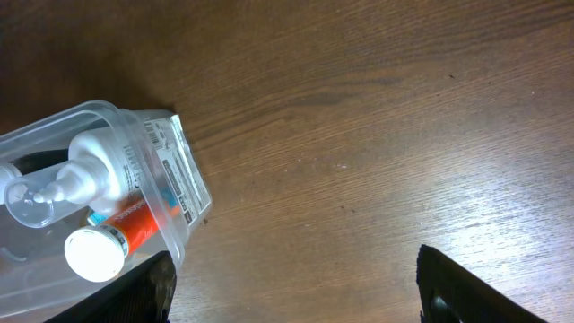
[request] Report the depth value at the spot at pixel (99,205). Answer in inches. Return JSON.
[reply] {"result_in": 8}
[request] Of the spot at pixel (81,48) and the spot at pixel (476,92), is the latter farther from the camera? Return JSON.
[reply] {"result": false}
[request] Which sits further from the lens, the spot at pixel (435,30) or the spot at pixel (461,253)? Return JSON.
[reply] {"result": "spot at pixel (461,253)"}
[request] What's the range from the camera to the spot at pixel (535,229)? Answer in inches. Return JSON.
[reply] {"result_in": 10}
[request] What's the depth of the spot at pixel (112,275) in this frame? Answer in inches. Return JSON.
[reply] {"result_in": 7}
